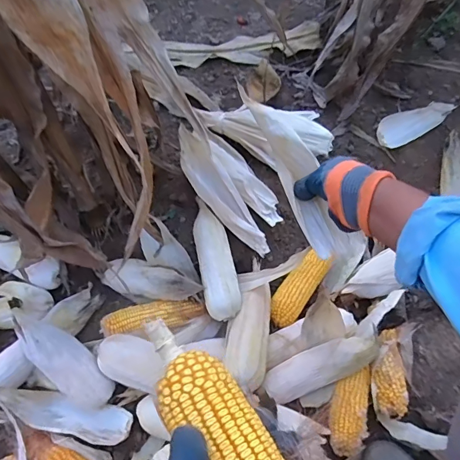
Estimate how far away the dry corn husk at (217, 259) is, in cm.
71.6
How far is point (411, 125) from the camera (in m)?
0.845
